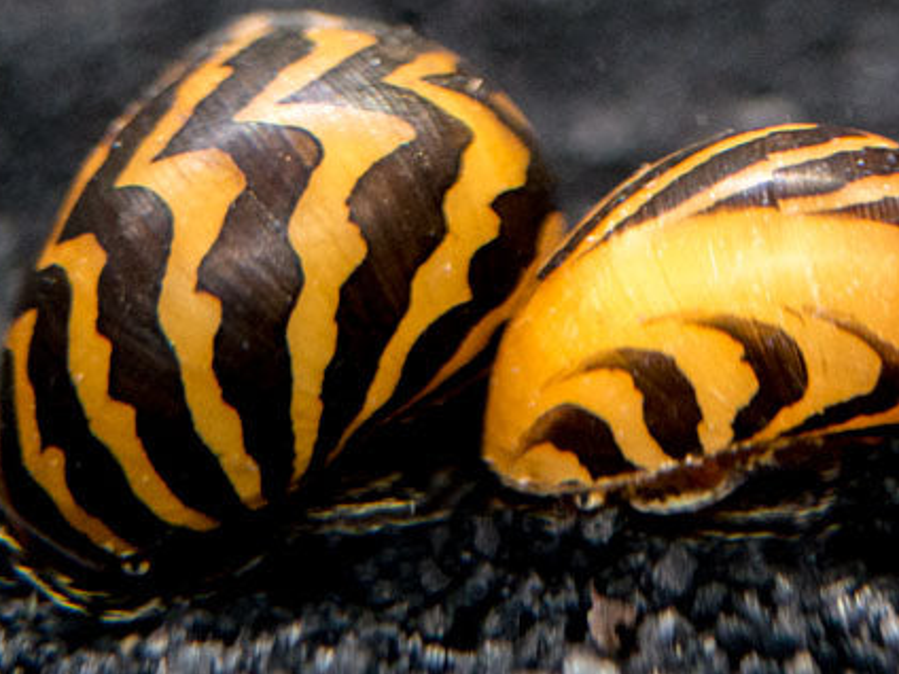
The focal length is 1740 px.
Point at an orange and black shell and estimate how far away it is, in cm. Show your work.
Position in the image: (255, 293)
Opposite edges: (26, 569), (459, 60)
Apparent size = sqrt((459 - 26)^2 + (569 - 60)^2) = 668 px
Physical size: about 2.2 cm
Depth = focal length * physical size / apparent size = 1740 * 2.2 / 668 = 5.7 cm
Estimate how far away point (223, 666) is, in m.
0.055
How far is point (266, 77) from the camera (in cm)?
5.9
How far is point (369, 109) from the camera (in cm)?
5.9
